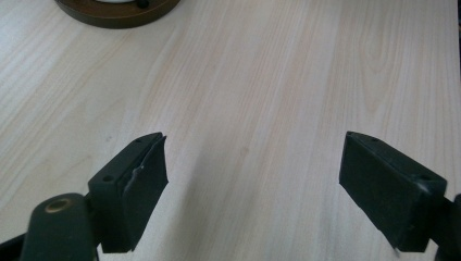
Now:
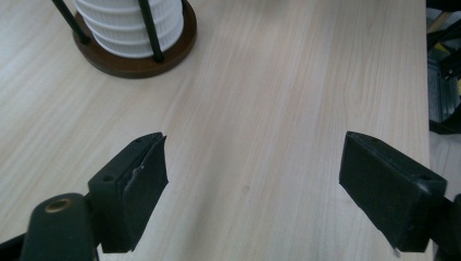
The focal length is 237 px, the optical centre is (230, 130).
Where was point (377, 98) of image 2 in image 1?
[400, 53]
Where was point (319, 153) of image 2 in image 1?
[331, 113]
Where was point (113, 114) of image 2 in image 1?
[90, 67]
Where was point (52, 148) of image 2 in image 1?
[17, 103]
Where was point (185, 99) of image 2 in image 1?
[174, 51]
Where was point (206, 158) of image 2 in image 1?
[197, 116]
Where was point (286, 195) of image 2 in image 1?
[292, 159]
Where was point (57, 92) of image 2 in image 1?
[24, 42]
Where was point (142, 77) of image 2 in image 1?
[125, 27]
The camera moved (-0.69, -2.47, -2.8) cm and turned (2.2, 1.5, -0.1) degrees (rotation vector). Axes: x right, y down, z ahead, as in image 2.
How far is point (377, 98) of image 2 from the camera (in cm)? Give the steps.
Match in image 1: (400, 53)
Lens distortion: small
Corrected for the turn = (400, 53) rotated by (-2.2, -1.5, 0.1) degrees = (389, 65)
Disparity in y = 65 − 98 = -33 px
Pixels from centre = 65 − 130 = -65 px
Depth = (focal length × move down − pixels from centre × move ahead) / disparity = (237 × (-2.47) − (-65) × (-2.8)) / (-33) = (-585.39 − 182) / (-33) = -767.39 / (-33) = 23.3 cm
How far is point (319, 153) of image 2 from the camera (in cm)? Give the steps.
Match in image 1: (331, 113)
Lens distortion: small
Corrected for the turn = (331, 113) rotated by (-2.2, -1.5, 0.1) degrees = (324, 122)
Disparity in y = 122 − 153 = -31 px
Pixels from centre = 122 − 130 = -8 px
Depth = (focal length × move down − pixels from centre × move ahead) / disparity = (237 × (-2.47) − (-8) × (-2.8)) / (-31) = (-585.39 − 22.4) / (-31) = -607.79 / (-31) = 19.6 cm
